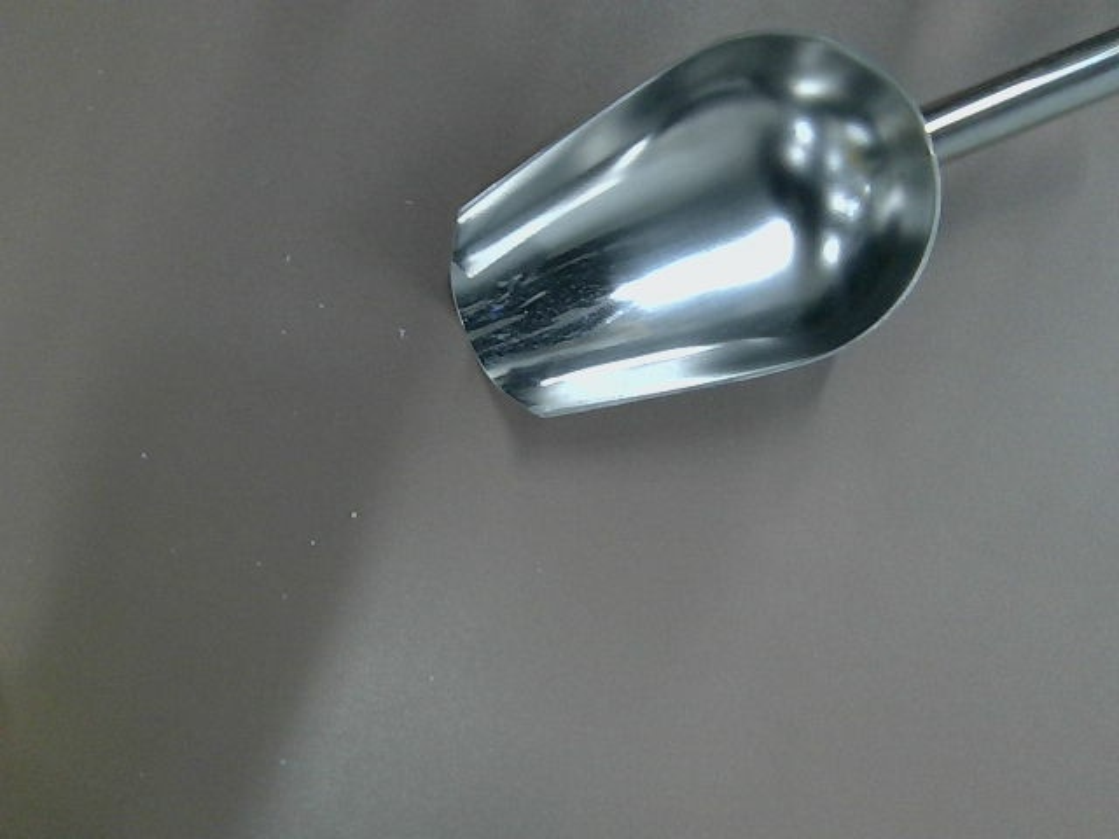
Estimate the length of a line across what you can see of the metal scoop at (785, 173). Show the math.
True span ≈ 9.5 cm
Edge pixels: (713, 45), (872, 327)
Span in pixels = √((872 - 713)² + (327 - 45)²) = 324 px
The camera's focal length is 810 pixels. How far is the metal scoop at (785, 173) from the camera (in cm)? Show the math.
Depth = focal length × true span / span in pixels = 810 × 9.5 / 324 = 23.8 cm
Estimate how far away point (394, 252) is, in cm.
26.7
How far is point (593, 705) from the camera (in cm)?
27.7
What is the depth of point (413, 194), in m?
0.266
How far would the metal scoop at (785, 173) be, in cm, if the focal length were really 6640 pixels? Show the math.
Depth = focal length × true span / span in pixels = 6640 × 9.5 / 324 = 194.7 cm
